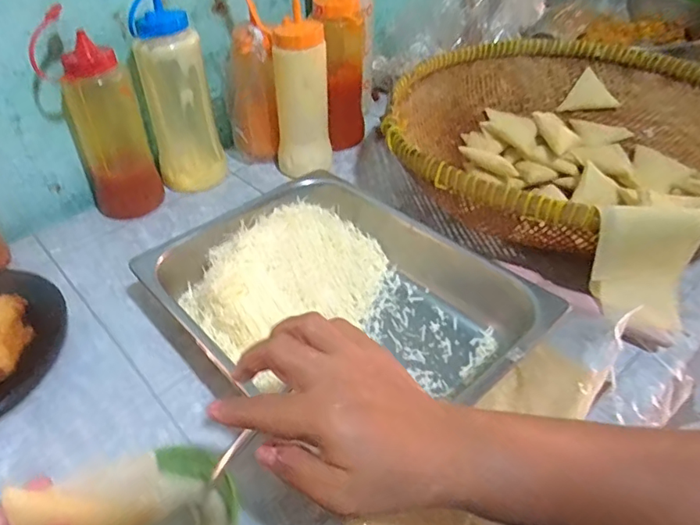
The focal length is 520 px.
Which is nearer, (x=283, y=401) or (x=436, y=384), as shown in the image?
(x=283, y=401)

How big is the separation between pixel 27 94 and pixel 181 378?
0.387 metres

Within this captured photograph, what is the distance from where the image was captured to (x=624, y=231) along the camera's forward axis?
49.6 centimetres

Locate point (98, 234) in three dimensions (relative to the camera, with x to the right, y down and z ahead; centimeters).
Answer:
(-32.1, -3.5, 63.4)

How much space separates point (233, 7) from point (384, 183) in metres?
0.318

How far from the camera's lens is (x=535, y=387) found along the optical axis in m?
0.461

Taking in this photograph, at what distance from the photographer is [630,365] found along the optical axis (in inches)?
19.28

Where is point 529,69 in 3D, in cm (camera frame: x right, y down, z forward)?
(26.5, -29.1, 82.5)

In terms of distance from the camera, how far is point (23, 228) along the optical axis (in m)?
0.618

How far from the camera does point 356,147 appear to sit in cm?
80.6

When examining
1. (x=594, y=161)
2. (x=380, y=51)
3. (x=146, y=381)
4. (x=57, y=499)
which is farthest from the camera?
(x=380, y=51)

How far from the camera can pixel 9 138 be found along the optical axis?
571 millimetres

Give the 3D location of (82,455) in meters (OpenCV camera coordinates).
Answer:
(-0.217, 0.156, 0.402)

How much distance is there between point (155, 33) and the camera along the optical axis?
1.930ft

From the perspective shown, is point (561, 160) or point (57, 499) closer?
point (57, 499)

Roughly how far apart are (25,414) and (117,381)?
8.3cm

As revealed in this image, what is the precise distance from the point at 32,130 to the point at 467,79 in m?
0.607

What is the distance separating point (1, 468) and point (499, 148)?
65.8 centimetres

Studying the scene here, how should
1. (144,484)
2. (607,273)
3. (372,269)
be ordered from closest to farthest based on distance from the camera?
(144,484) < (607,273) < (372,269)

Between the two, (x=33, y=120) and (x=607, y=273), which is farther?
(x=33, y=120)

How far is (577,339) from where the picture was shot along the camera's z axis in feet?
1.537

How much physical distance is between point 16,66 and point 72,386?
0.365 meters

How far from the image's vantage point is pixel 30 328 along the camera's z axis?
1.540 ft
